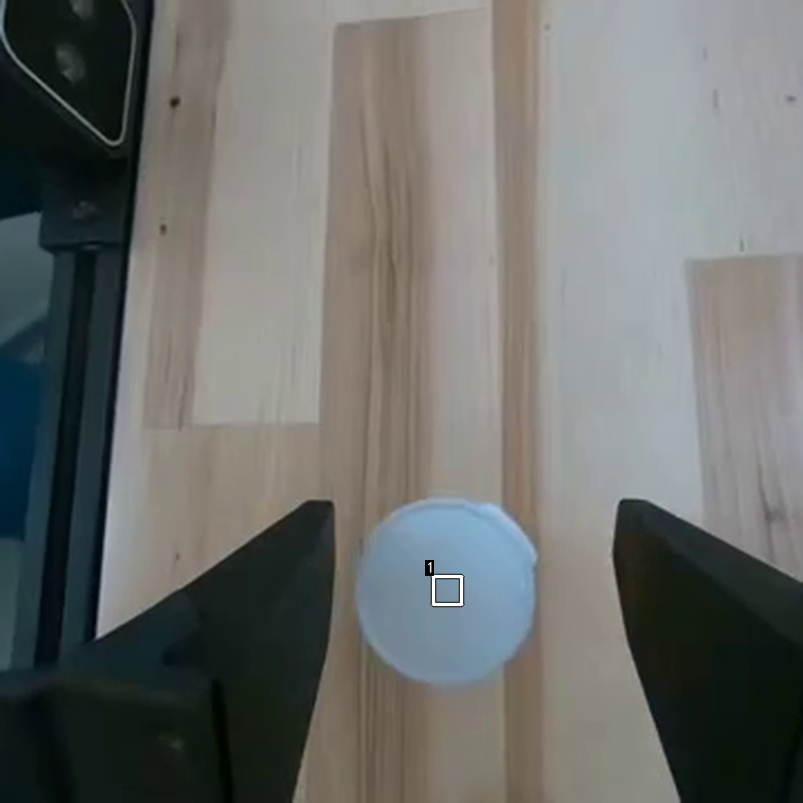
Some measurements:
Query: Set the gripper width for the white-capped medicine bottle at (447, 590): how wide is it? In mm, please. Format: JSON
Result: {"result_mm": 25}
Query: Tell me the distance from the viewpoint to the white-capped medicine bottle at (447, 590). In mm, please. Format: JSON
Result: {"result_mm": 100}
